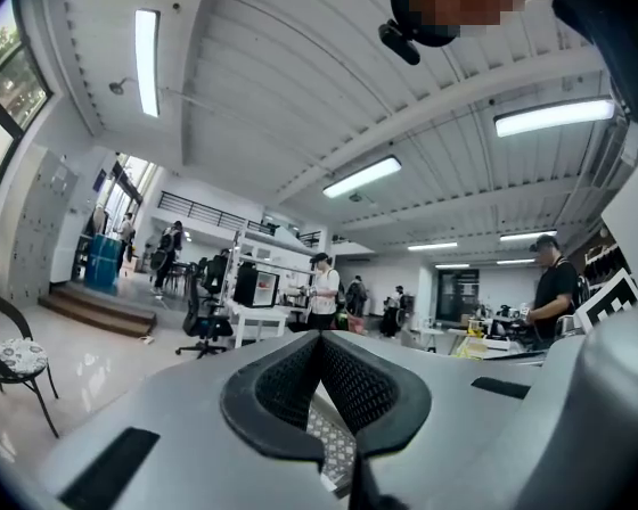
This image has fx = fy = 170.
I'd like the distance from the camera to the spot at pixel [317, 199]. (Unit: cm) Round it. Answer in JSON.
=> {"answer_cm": 337}
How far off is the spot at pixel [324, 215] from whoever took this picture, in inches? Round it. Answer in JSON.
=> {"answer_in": 159}
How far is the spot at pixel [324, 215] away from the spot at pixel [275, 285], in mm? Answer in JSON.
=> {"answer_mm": 2288}
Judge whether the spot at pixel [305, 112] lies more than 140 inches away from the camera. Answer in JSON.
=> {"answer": false}
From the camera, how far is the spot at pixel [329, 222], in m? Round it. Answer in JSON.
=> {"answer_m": 4.13}
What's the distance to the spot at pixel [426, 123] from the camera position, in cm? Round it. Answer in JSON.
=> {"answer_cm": 134}
